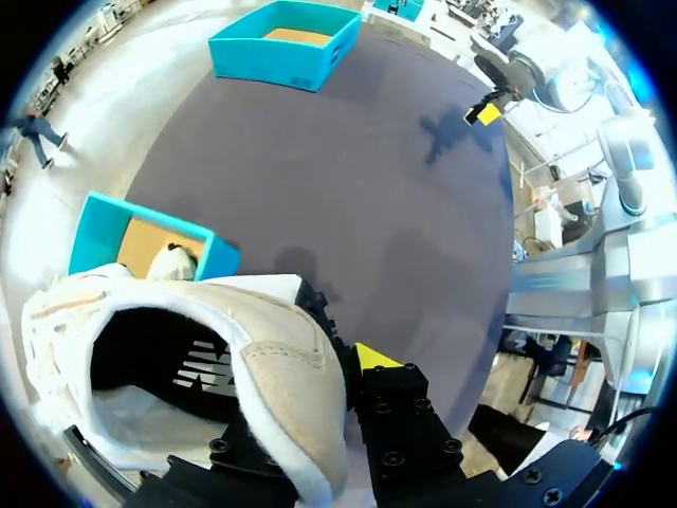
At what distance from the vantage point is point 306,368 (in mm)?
66

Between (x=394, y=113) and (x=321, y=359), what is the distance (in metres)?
0.581

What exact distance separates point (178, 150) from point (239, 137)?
147 mm

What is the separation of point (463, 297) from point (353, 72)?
2.150 ft

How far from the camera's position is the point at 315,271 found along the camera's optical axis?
15.09 inches

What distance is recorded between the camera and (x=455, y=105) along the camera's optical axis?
532 mm

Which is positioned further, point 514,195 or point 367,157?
point 514,195

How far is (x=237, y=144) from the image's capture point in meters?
0.381

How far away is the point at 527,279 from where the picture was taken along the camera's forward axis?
2.115 ft

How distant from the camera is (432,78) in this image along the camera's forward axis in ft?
1.753

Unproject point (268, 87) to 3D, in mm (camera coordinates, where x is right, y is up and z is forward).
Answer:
(-169, 422, 411)

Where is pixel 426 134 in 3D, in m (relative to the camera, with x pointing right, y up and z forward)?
(0.230, 0.318, 0.477)

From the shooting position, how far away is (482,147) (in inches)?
20.65

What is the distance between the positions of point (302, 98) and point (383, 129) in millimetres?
206

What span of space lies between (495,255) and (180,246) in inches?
27.00

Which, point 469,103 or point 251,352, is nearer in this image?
point 251,352

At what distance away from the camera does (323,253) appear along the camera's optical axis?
15.33 inches

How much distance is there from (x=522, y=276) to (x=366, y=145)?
801 millimetres

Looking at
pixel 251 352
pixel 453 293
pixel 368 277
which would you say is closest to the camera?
pixel 251 352

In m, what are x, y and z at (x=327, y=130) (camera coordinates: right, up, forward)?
(-0.020, 0.274, 0.422)

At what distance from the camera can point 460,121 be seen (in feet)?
1.710

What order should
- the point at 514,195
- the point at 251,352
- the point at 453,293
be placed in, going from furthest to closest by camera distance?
the point at 514,195
the point at 453,293
the point at 251,352

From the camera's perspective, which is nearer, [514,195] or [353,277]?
[353,277]
